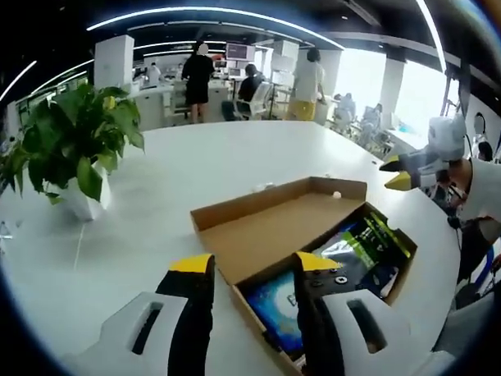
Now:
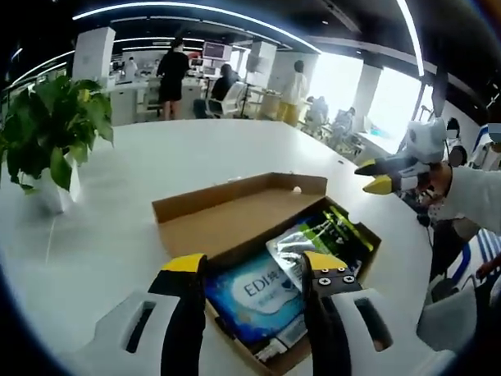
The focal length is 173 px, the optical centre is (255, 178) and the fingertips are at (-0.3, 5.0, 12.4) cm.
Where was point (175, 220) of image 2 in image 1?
[215, 228]
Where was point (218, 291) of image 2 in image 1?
[260, 300]
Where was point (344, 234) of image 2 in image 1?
[384, 241]
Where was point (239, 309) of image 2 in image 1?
[281, 320]
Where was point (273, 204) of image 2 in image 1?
[315, 211]
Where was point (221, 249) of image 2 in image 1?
[266, 259]
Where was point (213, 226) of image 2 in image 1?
[256, 235]
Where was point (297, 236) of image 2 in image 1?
[340, 245]
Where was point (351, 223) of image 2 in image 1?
[390, 230]
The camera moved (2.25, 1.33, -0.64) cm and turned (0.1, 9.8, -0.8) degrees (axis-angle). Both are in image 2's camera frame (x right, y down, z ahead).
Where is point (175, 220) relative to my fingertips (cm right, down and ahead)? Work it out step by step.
In image 1: (215, 228)
Lens distortion: too large to triangulate
Estimated depth ~ 28.1 cm
Right of the camera ~ -14.3 cm
Down from the camera ~ 7.5 cm
From the fingertips = (right, down, depth) - fingertips = (-14.3, 7.5, 28.1) - (-0.3, 5.0, 12.4) = (-14.0, 2.5, 15.7) cm
Between the fingers? no
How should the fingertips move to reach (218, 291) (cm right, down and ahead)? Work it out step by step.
In image 1: (260, 300)
Lens distortion: too large to triangulate
Estimated depth ~ 18.6 cm
Right of the camera ~ -4.8 cm
Down from the camera ~ 14.5 cm
From the fingertips = (right, down, depth) - fingertips = (-4.8, 14.5, 18.6) - (-0.3, 5.0, 12.4) = (-4.5, 9.5, 6.2) cm
Between the fingers? no
